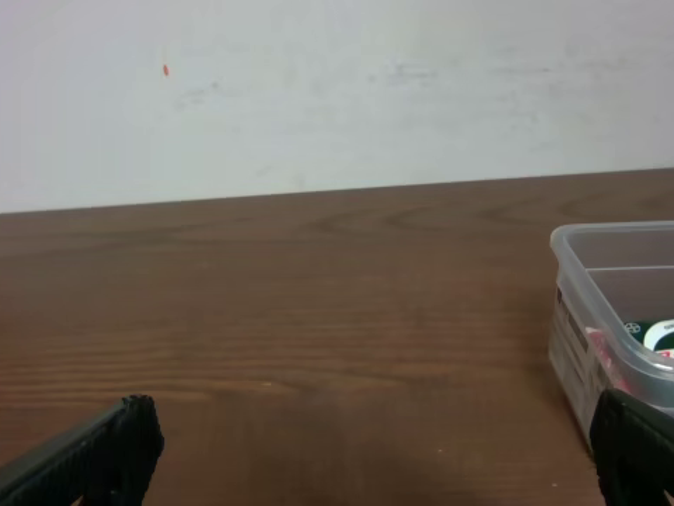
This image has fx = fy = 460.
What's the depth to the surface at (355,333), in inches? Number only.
15
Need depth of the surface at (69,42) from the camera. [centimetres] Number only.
53
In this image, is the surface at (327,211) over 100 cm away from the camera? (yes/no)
No.
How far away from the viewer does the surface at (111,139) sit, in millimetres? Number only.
586
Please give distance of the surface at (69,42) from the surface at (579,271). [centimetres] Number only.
58
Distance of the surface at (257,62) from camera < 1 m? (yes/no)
Yes.
